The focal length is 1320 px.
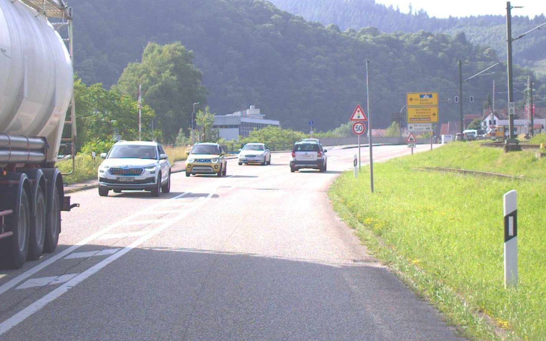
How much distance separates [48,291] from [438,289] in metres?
4.00

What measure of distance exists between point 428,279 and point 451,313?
2668 mm

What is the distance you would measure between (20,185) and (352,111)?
139 feet

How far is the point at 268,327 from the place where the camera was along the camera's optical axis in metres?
11.1

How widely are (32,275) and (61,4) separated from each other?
6924 millimetres

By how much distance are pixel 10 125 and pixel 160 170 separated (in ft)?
76.3

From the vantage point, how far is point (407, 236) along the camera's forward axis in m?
19.3

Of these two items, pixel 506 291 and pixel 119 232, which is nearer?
pixel 506 291

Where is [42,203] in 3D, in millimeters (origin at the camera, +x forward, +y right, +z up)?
(17238, -3018, -430)

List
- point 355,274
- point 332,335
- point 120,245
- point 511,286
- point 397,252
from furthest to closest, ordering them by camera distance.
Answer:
1. point 120,245
2. point 397,252
3. point 355,274
4. point 511,286
5. point 332,335

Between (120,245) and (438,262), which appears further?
(120,245)

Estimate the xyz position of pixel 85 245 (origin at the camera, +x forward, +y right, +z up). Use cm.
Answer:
(1947, -277, -110)

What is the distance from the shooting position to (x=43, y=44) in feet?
55.9

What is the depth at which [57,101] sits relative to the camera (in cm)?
1881

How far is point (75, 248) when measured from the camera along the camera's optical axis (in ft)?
61.1

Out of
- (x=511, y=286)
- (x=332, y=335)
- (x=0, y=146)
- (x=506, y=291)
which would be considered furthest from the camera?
(x=0, y=146)

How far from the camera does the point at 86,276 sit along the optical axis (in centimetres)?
1501

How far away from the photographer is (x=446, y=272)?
1431 cm

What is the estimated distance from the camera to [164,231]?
74.4ft

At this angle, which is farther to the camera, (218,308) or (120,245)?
(120,245)

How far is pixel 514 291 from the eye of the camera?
11626 mm

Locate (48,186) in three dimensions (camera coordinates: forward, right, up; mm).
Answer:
(17778, -3032, -213)

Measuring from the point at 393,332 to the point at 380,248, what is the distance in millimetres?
8557
